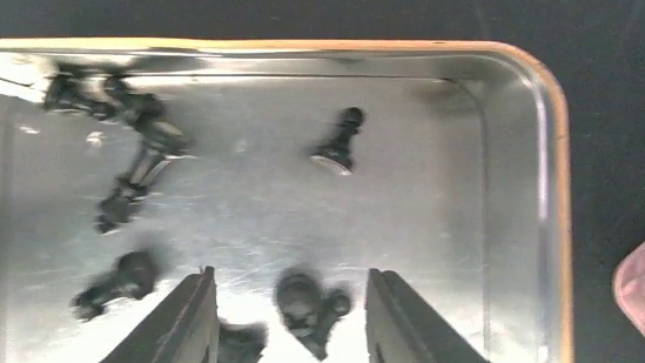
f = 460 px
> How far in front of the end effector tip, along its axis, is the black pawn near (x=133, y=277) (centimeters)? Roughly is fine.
Roughly 5 centimeters
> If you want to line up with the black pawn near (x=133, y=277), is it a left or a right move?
Left
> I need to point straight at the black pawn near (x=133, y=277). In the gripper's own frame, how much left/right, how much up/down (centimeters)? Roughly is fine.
Left by 5 centimeters, then down by 4 centimeters
